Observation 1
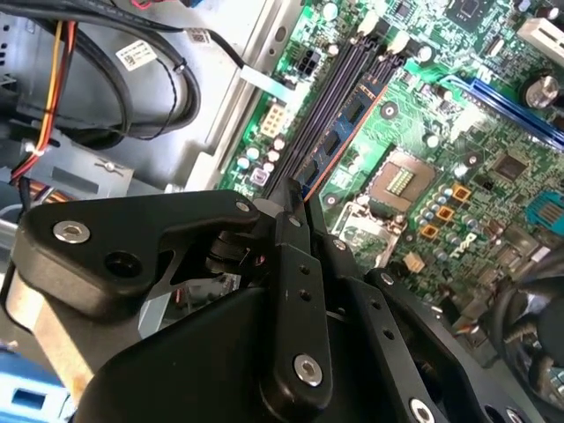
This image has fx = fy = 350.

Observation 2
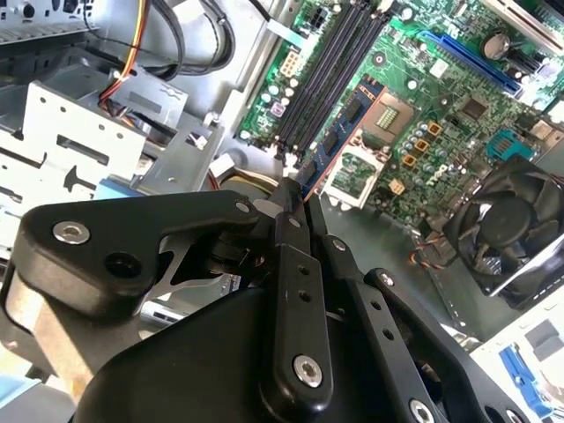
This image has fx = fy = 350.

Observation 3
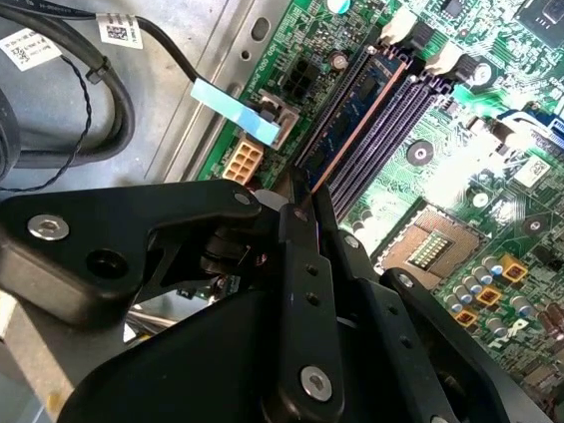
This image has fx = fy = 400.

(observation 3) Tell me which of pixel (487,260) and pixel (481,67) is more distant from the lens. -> Pixel (487,260)
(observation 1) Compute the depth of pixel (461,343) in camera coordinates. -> 10.8 in
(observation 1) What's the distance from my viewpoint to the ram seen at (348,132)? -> 5.5 in
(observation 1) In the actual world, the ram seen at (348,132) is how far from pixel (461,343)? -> 8.9 in
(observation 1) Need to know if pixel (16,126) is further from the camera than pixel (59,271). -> Yes
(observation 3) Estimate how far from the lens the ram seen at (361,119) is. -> 5.7 in
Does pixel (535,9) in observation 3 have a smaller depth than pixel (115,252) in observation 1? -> No
